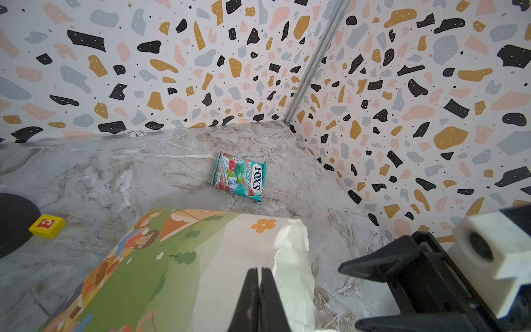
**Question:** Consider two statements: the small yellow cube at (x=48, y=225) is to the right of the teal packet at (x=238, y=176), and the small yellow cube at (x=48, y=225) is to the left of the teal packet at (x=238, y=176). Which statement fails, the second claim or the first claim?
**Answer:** the first claim

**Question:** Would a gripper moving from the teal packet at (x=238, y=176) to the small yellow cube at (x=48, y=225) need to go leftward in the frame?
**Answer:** yes

